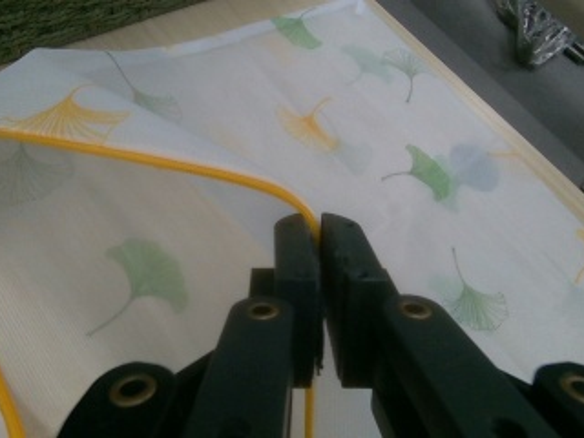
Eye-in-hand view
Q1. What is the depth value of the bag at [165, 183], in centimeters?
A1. 25.7 centimetres

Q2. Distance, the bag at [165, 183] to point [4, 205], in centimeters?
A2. 9.2 centimetres

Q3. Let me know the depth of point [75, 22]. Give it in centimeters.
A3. 28.1 centimetres

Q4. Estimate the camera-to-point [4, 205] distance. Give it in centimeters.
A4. 22.1 centimetres

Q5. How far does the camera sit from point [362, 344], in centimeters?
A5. 7.8 centimetres

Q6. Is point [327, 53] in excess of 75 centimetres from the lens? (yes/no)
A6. no

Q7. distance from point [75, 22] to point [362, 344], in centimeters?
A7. 31.3 centimetres

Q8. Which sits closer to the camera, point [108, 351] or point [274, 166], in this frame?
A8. point [108, 351]

